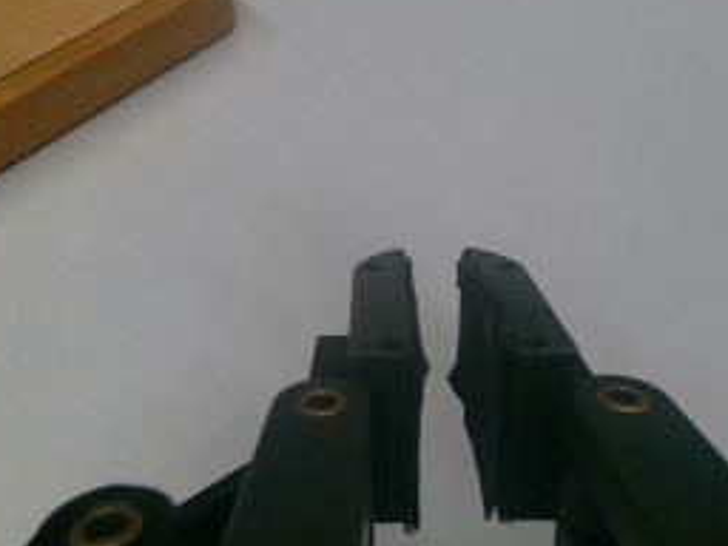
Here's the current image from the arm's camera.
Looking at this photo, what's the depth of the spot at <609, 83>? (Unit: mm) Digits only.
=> 218
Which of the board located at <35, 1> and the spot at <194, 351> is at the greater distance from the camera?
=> board located at <35, 1>
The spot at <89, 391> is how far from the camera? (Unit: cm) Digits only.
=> 15.3
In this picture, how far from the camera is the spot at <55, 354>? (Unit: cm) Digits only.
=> 15.7
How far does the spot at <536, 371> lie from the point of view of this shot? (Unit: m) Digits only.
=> 0.074
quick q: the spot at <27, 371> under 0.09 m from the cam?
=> no
